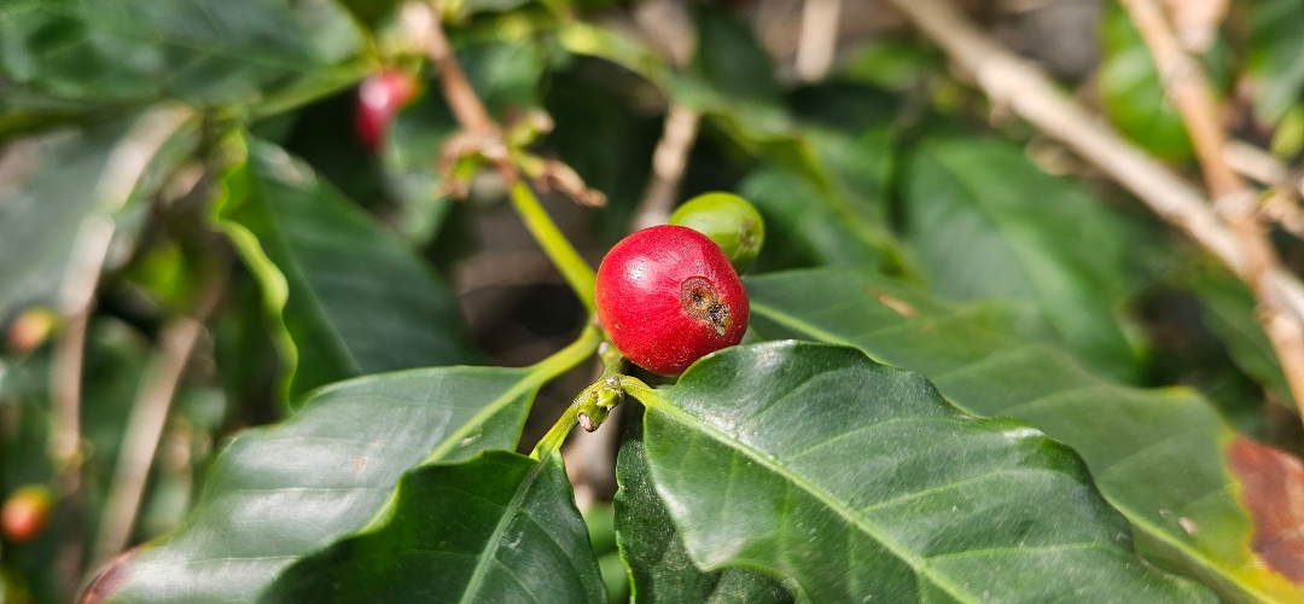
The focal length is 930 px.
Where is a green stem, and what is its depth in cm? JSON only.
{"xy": [554, 244], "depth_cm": 10.3}
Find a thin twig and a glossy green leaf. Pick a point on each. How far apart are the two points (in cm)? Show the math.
Thin twig: at (149, 424), depth ≈ 16.5 cm
Glossy green leaf: at (337, 278), depth ≈ 11.5 cm
Difference in the image plane ≈ 5.6 cm
Depth difference = 16.5 − 11.5 = 5.0 cm
Total distance = √(difference in the image plane² + depth difference²) = √(5.6² + 5.0²) = 7.5 cm
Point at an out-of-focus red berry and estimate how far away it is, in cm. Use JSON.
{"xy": [380, 104], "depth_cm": 14.0}
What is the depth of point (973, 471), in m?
0.073
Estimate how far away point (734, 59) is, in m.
0.160
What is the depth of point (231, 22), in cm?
12.7
